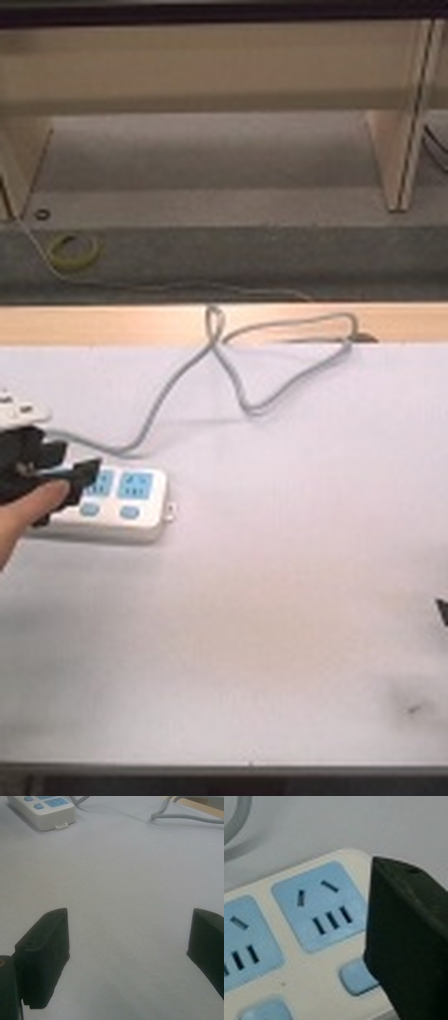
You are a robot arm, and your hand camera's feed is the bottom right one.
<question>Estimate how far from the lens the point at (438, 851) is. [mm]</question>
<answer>263 millimetres</answer>
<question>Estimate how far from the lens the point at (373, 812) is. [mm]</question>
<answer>269 millimetres</answer>
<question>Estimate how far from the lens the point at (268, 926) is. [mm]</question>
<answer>189 millimetres</answer>
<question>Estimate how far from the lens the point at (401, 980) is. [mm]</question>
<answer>93 millimetres</answer>
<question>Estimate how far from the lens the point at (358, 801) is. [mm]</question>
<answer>270 millimetres</answer>
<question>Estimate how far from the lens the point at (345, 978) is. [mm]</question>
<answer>185 millimetres</answer>
